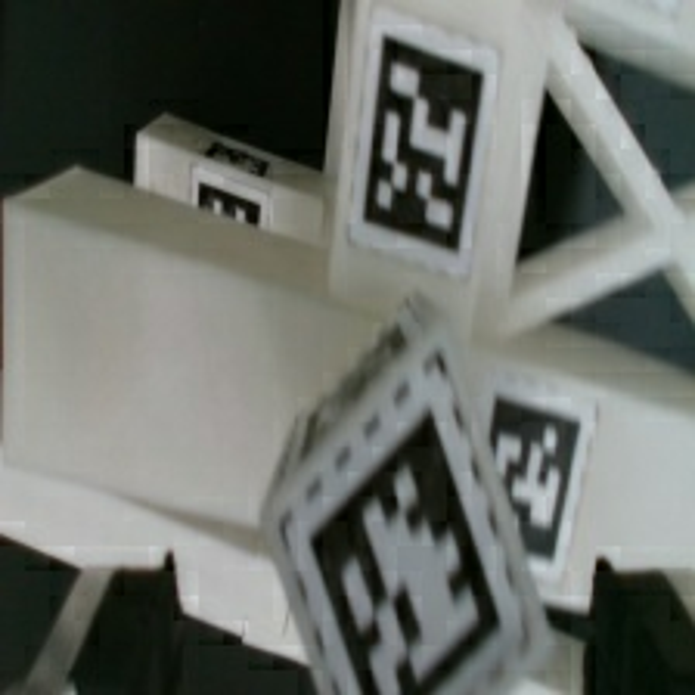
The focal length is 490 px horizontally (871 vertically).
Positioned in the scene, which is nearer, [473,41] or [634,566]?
[473,41]

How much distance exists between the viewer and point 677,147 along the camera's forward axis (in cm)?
20.0

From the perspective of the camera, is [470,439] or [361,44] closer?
[470,439]

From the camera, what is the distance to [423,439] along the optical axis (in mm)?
66

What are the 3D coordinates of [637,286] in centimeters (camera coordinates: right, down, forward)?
(12.1, -1.3, 20.9)

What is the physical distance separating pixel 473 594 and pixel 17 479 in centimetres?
17.2

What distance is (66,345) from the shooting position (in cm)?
9.3

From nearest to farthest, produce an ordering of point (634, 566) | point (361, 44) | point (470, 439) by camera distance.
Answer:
point (470, 439), point (361, 44), point (634, 566)

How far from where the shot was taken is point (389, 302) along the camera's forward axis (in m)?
0.099

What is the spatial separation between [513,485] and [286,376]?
0.168ft

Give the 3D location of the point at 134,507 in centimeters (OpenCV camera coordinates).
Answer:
(-7.8, 3.4, 17.7)

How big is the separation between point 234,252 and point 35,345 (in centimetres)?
3.8

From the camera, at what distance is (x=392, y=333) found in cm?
8.7

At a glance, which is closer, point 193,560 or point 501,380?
point 501,380

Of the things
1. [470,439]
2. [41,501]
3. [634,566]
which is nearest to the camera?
[470,439]

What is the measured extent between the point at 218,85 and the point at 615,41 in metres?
0.133

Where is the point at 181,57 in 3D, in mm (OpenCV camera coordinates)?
(-63, -59, 181)

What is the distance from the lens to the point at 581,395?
10.5 centimetres

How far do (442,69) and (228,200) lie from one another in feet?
0.293

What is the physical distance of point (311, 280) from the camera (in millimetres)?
102

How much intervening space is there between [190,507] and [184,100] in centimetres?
11.3

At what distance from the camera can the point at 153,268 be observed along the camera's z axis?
0.301 feet

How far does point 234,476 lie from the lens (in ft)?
0.327
